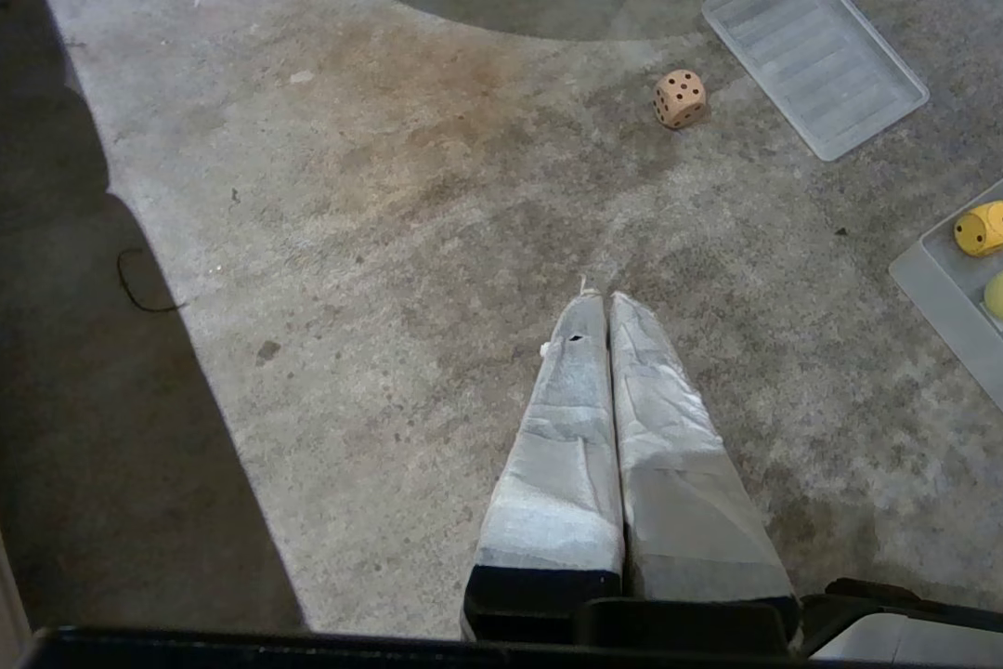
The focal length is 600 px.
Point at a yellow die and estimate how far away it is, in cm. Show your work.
Pixel: (990, 226)
Edges: (980, 206), (998, 249)
Size in pixels = √((998 − 980)² + (249 − 206)²) = 47 px
Actual size ≈ 5.4 cm
Distance = focal length × actual size ÷ size in pixels = 600 × 5.4 ÷ 47 = 68.9 cm
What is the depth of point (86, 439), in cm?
61.8
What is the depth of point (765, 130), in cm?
76.5
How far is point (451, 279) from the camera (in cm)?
68.8
